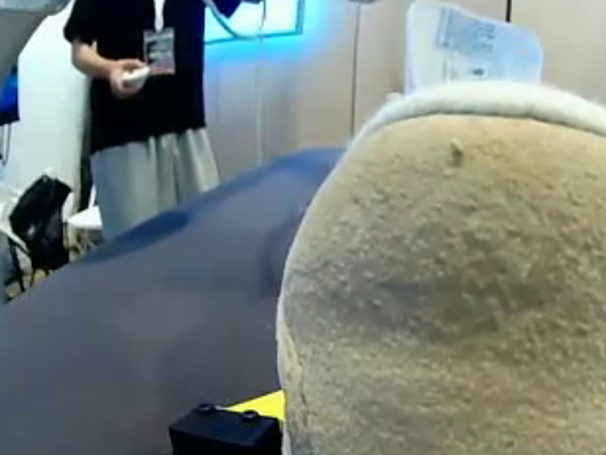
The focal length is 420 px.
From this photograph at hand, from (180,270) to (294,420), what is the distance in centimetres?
27.0

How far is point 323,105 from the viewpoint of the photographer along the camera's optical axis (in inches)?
78.98

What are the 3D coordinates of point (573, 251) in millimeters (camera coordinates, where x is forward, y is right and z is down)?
(45, 35, 3)

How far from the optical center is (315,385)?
0.203 feet

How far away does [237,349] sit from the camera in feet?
0.698

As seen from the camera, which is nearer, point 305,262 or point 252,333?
point 305,262

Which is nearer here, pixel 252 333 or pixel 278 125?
pixel 252 333

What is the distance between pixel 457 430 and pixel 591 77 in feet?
6.045

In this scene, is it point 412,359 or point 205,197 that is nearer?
point 412,359

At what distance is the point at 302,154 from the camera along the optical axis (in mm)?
854

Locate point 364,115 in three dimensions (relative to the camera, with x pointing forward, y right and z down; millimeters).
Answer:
(1910, 275, -531)

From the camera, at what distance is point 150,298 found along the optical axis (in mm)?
277

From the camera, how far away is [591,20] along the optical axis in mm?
1260

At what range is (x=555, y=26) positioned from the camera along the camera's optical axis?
129.1 centimetres

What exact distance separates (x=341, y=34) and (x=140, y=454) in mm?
2027

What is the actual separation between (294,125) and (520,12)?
3.909 ft

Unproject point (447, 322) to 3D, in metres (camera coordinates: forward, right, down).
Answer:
(0.052, 0.019, 0.013)

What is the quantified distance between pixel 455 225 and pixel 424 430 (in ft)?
0.096

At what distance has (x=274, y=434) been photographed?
8.9 cm

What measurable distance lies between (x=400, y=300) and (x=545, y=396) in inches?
0.98

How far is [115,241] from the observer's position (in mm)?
397

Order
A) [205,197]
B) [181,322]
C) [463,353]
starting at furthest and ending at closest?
[205,197] → [181,322] → [463,353]

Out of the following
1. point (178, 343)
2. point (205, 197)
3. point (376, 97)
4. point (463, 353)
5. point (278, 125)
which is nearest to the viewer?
point (463, 353)
